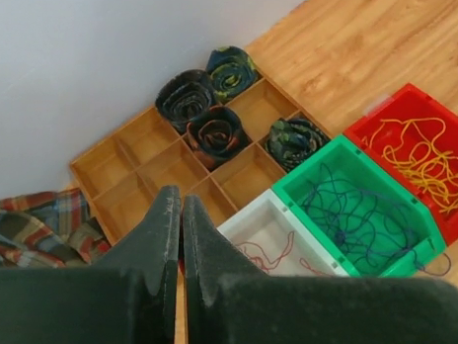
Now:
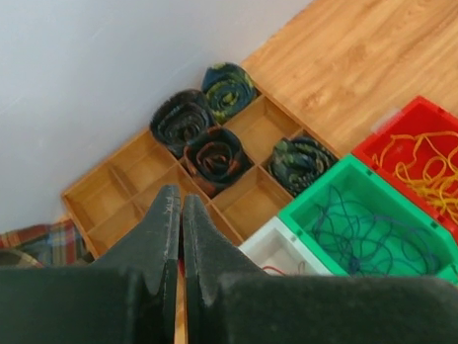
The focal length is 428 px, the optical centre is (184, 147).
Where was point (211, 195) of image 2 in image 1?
[211, 168]
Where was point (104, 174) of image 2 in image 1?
[110, 146]
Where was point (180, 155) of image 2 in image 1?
[183, 131]
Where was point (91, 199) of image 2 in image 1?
[96, 169]
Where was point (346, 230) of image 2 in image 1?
[334, 204]
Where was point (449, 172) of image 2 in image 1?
[432, 155]
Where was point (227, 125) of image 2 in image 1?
[229, 104]
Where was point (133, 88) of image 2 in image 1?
[142, 65]
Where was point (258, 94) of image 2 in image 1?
[259, 77]
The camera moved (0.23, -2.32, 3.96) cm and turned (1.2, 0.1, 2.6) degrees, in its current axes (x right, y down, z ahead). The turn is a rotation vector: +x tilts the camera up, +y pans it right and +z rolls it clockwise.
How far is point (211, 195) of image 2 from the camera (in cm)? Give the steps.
Same point in image 1: (211, 168)
Lens distortion: small
Corrected for the turn = (211, 168) rotated by (-1.2, -0.1, -2.6) degrees = (211, 176)
Shift in y = 176 - 195 = -19 px
Pixels from centre = 176 - 147 = 29 px
Depth = (focal length · move down - pixels from centre · move ahead) / shift = (428 · (-2.32) - 29 · 3.96) / (-19) = (-992.96 - 114.84) / (-19) = -1107.8 / (-19) = 58.3 cm
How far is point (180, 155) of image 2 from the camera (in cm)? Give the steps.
Same point in image 1: (183, 131)
Lens distortion: small
Corrected for the turn = (183, 131) rotated by (-1.2, -0.1, -2.6) degrees = (182, 140)
Shift in y = 140 - 155 = -15 px
Pixels from centre = 140 - 147 = -7 px
Depth = (focal length · move down - pixels from centre · move ahead) / shift = (428 · (-2.32) - (-7) · 3.96) / (-15) = (-992.96 - (-27.72)) / (-15) = -965.24 / (-15) = 64.3 cm
